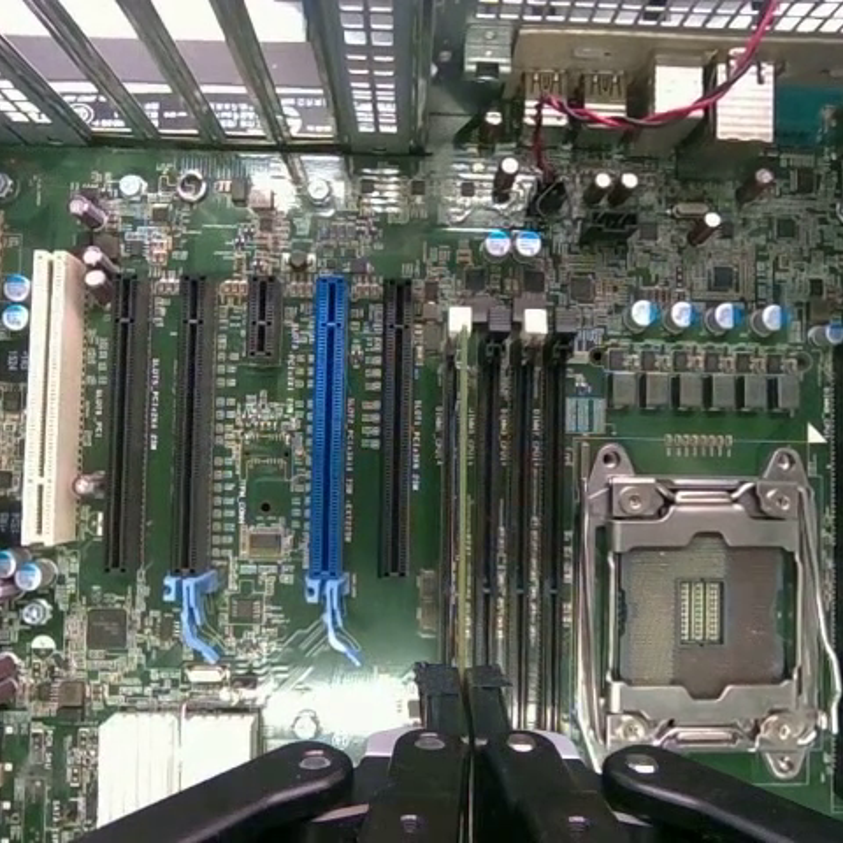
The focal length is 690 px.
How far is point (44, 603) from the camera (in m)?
0.209
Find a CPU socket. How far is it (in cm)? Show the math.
Position in the image: (703, 641)
Edge pixels: (706, 749), (712, 477)
Span in the image = sqrt((712 - 706)**2 + (749 - 477)**2) = 272 px
Physical span ~ 8.3 cm
Distance = focal length * physical span / span in the image = 690 * 8.3 / 272 = 21.1 cm
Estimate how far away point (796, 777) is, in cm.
21.4
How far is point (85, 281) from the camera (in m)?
0.210
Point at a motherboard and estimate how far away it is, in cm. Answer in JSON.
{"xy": [360, 422], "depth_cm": 21.5}
